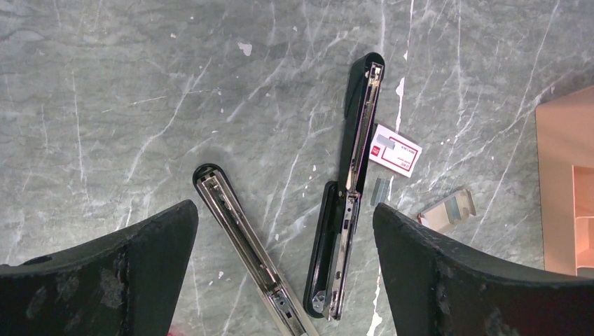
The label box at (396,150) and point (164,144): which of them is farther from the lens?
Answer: The label box at (396,150)
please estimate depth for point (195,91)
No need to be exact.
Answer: About 272 millimeters
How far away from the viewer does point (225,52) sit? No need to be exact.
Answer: About 276 millimeters
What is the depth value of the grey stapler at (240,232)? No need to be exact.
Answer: About 281 millimeters
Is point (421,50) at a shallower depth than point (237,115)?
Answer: No
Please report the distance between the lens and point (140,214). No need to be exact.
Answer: About 273 millimeters
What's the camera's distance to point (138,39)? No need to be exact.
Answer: About 252 millimeters
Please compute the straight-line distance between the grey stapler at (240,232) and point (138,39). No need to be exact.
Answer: About 188 millimeters
